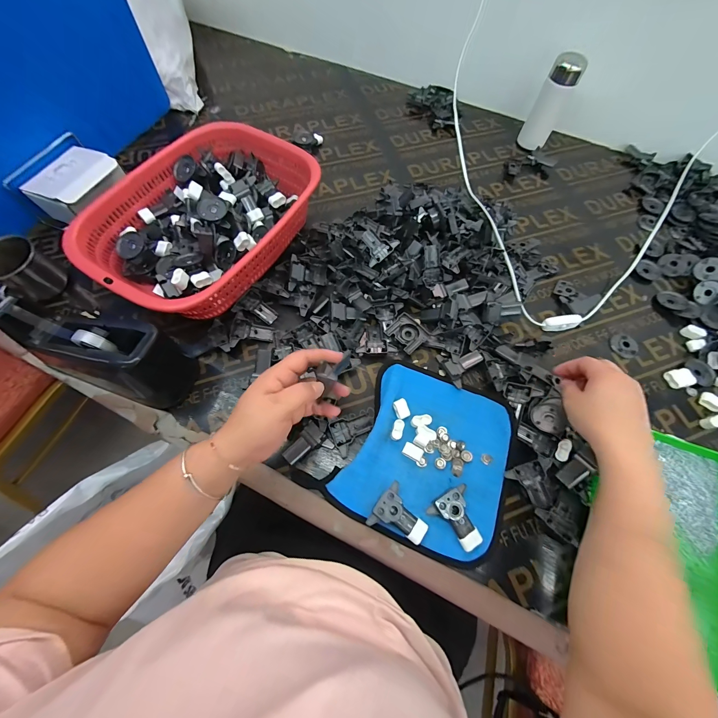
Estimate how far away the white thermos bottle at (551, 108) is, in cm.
61.2
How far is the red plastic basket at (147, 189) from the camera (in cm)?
48.8
